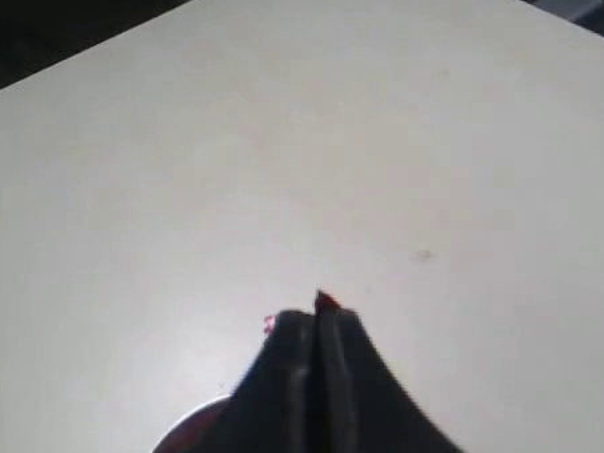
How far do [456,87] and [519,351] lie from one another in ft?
0.65

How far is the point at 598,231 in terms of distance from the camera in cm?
31.6

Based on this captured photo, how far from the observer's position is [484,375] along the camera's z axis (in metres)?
0.28

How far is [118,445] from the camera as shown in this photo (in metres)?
0.31

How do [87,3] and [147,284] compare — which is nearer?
[147,284]

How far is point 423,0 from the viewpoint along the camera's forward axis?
0.51 m

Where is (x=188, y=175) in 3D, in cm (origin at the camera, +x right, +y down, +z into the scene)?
(-7.5, -3.4, 43.3)

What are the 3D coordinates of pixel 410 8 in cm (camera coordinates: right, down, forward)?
(8.5, -17.1, 50.5)

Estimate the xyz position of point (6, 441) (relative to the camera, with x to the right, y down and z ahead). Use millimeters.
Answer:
(-140, 101, 326)

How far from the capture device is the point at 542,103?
0.39m

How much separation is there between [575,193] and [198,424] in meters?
0.22

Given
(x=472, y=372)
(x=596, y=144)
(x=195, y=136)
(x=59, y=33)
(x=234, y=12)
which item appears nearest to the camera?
(x=472, y=372)

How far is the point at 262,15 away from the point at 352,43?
0.11m

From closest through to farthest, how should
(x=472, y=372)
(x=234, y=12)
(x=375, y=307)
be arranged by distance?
(x=472, y=372) → (x=375, y=307) → (x=234, y=12)

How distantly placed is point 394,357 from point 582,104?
0.20 metres

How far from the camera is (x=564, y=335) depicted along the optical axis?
284 mm

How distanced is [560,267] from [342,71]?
0.748 feet

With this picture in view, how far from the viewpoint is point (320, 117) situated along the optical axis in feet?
1.44

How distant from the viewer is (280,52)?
511 mm

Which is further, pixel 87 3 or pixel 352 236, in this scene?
pixel 87 3

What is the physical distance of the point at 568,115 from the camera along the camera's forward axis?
37.6 cm

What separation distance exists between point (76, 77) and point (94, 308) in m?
0.28

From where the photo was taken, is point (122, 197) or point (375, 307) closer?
point (375, 307)
